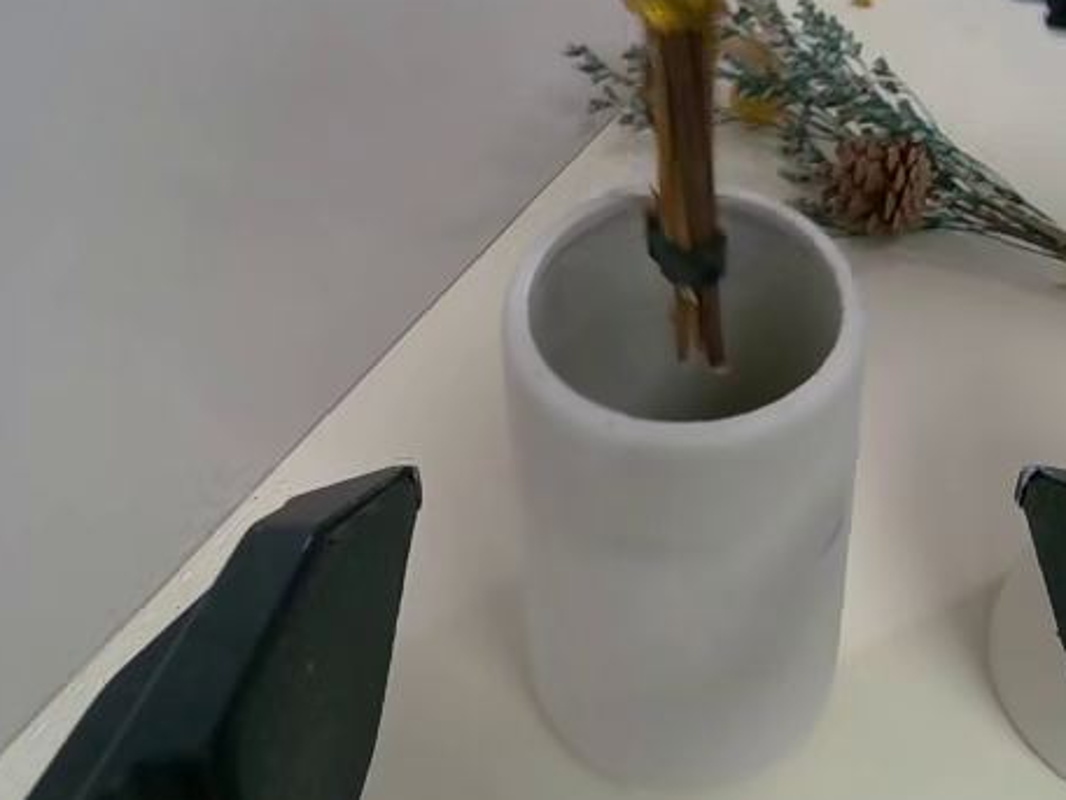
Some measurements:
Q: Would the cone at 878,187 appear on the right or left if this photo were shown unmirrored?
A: Right
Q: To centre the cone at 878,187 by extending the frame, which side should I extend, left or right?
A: Right
